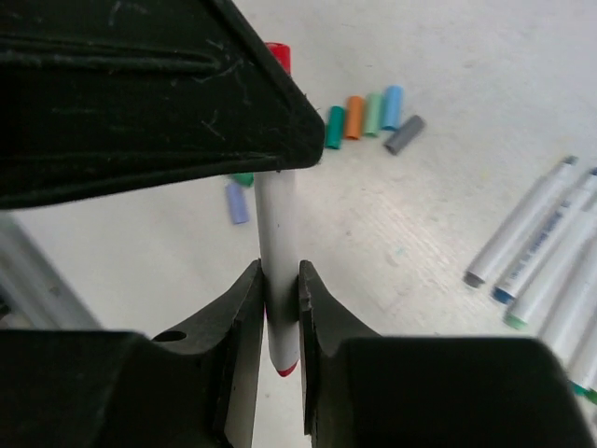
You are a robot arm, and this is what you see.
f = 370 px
| the point at column 273, row 215 or the point at column 566, row 49 nearer camera | the point at column 273, row 215 |
| the point at column 346, row 287 depth from viewpoint | 27.4 cm |
| the point at column 43, row 274 observed depth | 31.0 cm |
| camera-nearest of the point at column 214, row 285 and the point at column 284, row 320 | the point at column 284, row 320 |
| the point at column 452, row 370 depth from viewpoint | 3.3 cm |
| distance from the point at column 346, row 287 to the point at column 273, row 215 | 17.2 cm |
| the point at column 43, row 274 → the point at column 284, row 320 length | 27.9 cm |
| the point at column 452, row 370 / the point at column 214, row 285 distance | 27.0 cm |
